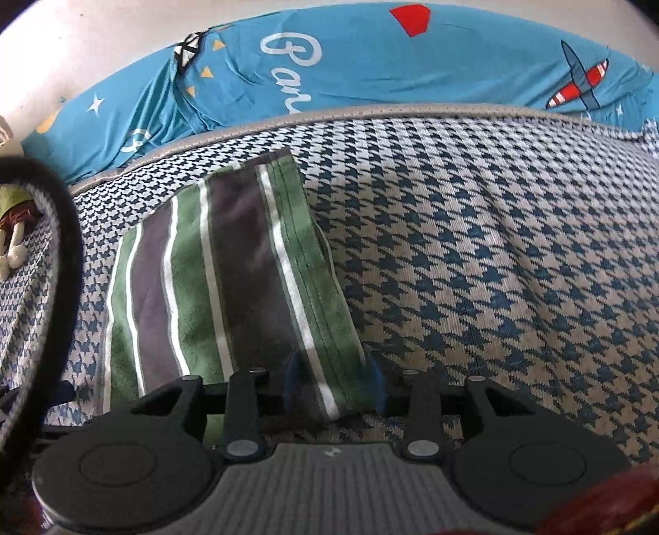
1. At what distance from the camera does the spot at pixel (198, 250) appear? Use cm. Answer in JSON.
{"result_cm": 17}
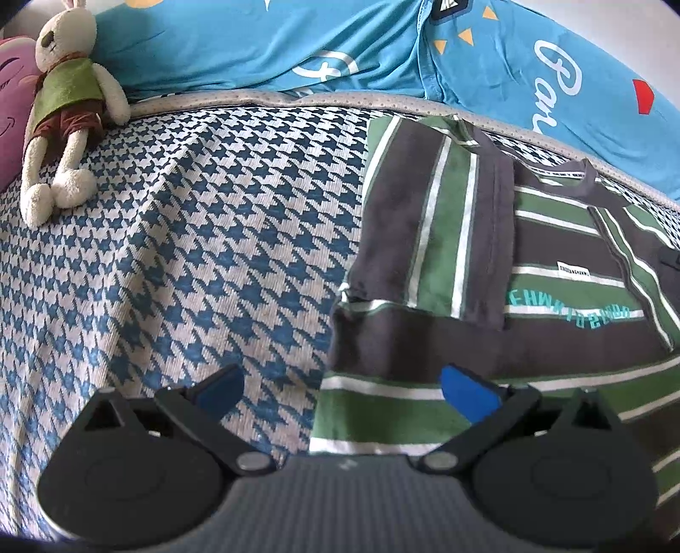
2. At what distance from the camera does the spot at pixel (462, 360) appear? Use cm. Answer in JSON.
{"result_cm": 16}
